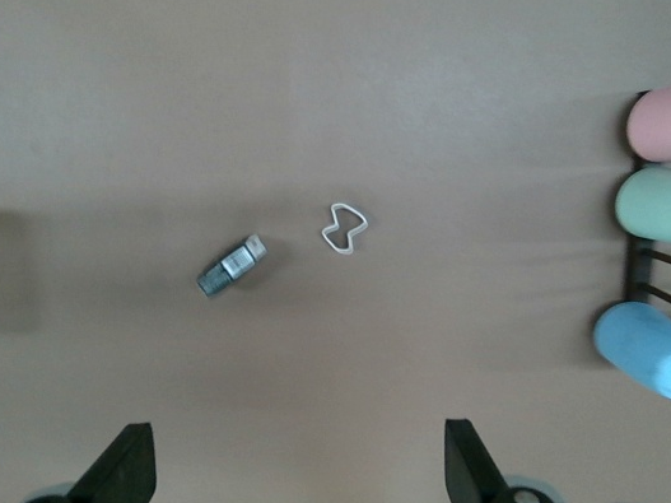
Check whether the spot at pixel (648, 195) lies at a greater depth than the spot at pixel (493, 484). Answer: Yes.
